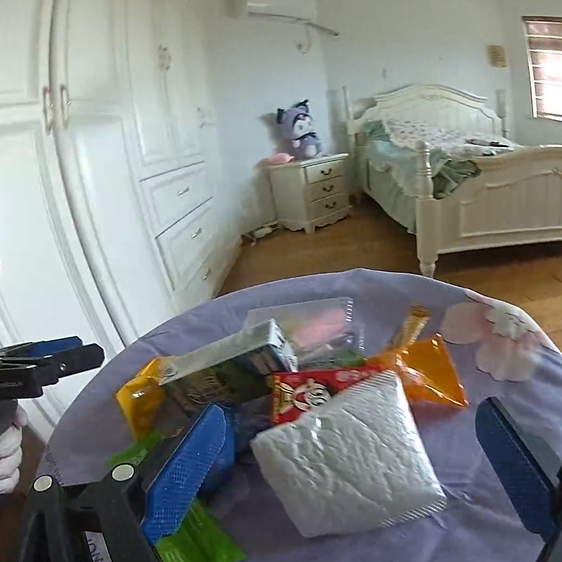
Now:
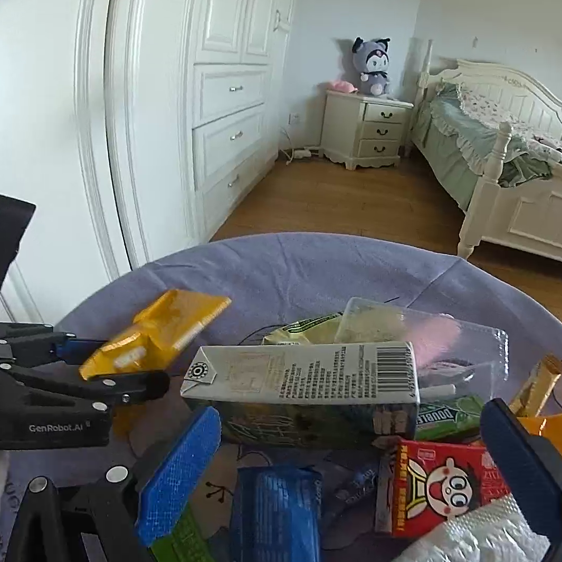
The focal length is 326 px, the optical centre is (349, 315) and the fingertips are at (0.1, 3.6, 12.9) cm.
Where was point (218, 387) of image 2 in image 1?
[178, 374]
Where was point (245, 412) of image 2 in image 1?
[192, 383]
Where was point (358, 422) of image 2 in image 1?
[247, 369]
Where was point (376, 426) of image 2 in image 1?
[259, 368]
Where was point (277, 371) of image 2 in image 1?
[205, 356]
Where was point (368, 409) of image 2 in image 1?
[247, 356]
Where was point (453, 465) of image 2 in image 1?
[313, 382]
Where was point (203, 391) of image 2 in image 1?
[170, 379]
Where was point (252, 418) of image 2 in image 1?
[197, 386]
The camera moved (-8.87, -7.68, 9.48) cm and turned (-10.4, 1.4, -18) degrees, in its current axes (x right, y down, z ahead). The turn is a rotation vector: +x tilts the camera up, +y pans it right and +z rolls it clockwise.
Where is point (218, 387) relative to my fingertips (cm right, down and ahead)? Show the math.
Same point in image 1: (178, 374)
Lens distortion: large, but it has little effect on this depth
Corrected for the turn = (178, 374) rotated by (10.4, -1.4, 18) degrees = (167, 258)
Parallax in y = 258 - 387 = -129 px
Pixels from centre = 258 - 315 = -57 px
Depth = (focal length · move down - pixels from centre · move ahead) / parallax = (326 · (-7.68) - (-57) · 9.48) / (-129) = (-2503.68 - (-540.36)) / (-129) = -1963.32 / (-129) = 15.2 cm
Right of the camera ≈ -6.6 cm
Down from the camera ≈ 3.6 cm
From the fingertips = (right, down, depth) - fingertips = (-6.6, 3.6, 15.2) - (0.1, 3.6, 12.9) = (-6.7, 0.0, 2.3) cm
Between the fingers? no
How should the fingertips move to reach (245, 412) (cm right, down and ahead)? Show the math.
Same point in image 1: (192, 383)
Lens distortion: large, but it has little effect on this depth
Corrected for the turn = (192, 383) rotated by (10.4, -1.4, 18) degrees = (179, 271)
Parallax in y = 271 - 412 = -141 px
Pixels from centre = 271 - 315 = -44 px
Depth = (focal length · move down - pixels from centre · move ahead) / parallax = (326 · (-7.68) - (-44) · 9.48) / (-141) = (-2503.68 - (-417.12)) / (-141) = -2086.56 / (-141) = 14.8 cm
Right of the camera ≈ -5.0 cm
Down from the camera ≈ 4.8 cm
From the fingertips = (right, down, depth) - fingertips = (-5.0, 4.8, 14.8) - (0.1, 3.6, 12.9) = (-5.1, 1.2, 1.9) cm
Between the fingers? no
